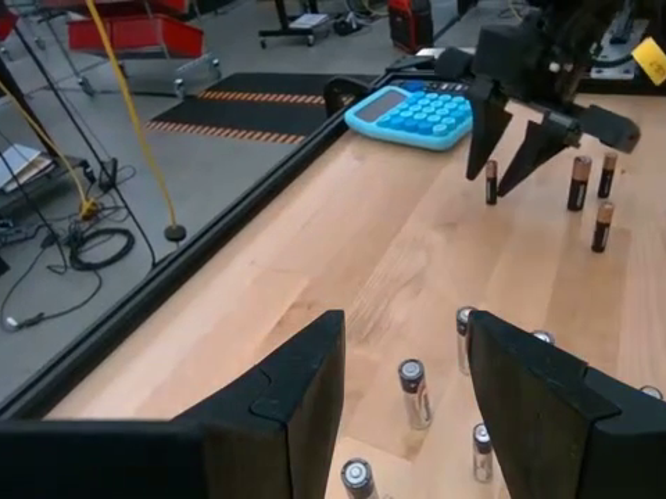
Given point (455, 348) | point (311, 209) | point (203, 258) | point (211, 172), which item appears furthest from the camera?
point (211, 172)

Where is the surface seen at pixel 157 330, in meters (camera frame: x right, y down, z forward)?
(-0.143, 0.067, 0.380)

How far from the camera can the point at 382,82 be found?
664 mm

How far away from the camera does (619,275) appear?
32.1 centimetres

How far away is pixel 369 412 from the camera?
0.921ft

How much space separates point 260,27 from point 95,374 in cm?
525.3

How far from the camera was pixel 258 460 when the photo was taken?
4.9 centimetres

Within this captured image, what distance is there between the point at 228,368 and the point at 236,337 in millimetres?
29

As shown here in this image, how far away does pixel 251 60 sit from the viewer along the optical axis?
13.390ft

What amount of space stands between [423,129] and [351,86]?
0.616ft

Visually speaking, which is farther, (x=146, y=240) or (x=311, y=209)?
(x=146, y=240)

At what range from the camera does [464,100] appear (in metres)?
0.548

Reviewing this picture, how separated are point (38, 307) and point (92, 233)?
48.8 centimetres

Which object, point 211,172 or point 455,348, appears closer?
point 455,348

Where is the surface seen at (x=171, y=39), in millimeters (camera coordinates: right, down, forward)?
(-1212, -1587, 3501)

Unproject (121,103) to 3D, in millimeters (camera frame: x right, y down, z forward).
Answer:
(-1712, -1191, 3806)

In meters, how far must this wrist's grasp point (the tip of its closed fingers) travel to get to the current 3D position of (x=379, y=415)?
0.189

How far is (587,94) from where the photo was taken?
1.826 feet

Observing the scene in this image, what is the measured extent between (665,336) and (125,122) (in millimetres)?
3744

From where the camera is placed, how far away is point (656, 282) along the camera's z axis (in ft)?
1.012

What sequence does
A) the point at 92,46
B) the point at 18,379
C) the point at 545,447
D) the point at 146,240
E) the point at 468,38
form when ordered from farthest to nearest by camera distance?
1. the point at 92,46
2. the point at 468,38
3. the point at 146,240
4. the point at 18,379
5. the point at 545,447

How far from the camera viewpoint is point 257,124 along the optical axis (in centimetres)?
292.2

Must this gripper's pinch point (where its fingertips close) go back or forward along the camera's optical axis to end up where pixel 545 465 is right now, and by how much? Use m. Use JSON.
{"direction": "back", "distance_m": 0.041}

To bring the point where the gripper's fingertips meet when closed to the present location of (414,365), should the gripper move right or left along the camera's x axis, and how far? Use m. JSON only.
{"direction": "right", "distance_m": 0.025}

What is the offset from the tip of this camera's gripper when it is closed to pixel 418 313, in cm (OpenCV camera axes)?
(4.5, 2.9, 22.7)

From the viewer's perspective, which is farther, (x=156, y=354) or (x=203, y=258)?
(x=203, y=258)

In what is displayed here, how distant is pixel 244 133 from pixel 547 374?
2.926 meters
